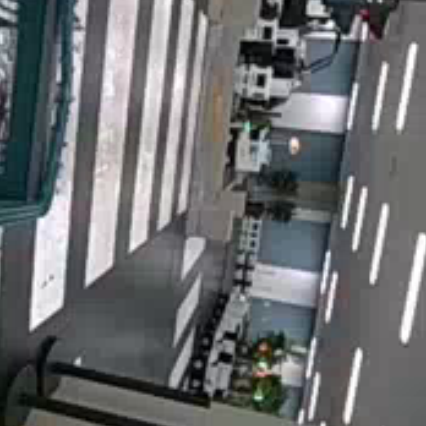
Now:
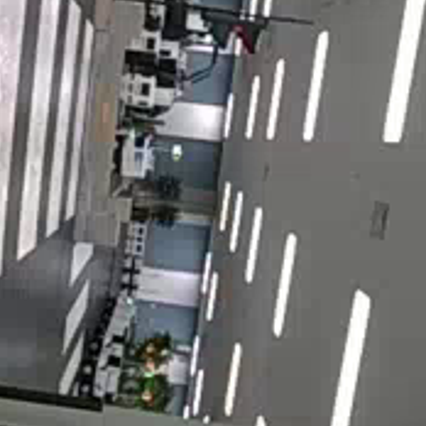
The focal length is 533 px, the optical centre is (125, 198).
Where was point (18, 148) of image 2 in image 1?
[130, 142]
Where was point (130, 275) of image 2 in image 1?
[244, 271]
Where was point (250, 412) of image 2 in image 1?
[372, 423]
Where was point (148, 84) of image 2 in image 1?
[264, 75]
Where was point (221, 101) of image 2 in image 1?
[344, 90]
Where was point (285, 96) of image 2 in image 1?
[417, 83]
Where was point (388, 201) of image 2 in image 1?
out of view
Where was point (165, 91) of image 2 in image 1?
[282, 82]
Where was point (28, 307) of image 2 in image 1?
[139, 299]
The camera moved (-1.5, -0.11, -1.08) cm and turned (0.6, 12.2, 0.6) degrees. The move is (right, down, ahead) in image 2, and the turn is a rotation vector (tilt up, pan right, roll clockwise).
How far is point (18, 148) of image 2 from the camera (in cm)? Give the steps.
Match in image 1: (130, 142)
Lens distortion: small
Without the rotation = (130, 142) rotated by (-0.6, -12.2, -0.6) degrees = (14, 147)
Shift in x = 14 - 18 = -4 px, too small to triangulate
Depth by eye ~ 375.7 cm
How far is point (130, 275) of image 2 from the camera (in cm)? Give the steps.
Match in image 1: (244, 271)
Lens distortion: small
Without the rotation = (244, 271) rotated by (-0.6, -12.2, -0.6) degrees = (129, 274)
Shift in x = 129 - 130 = -1 px, too small to triangulate
Depth by eye ~ 1501.9 cm
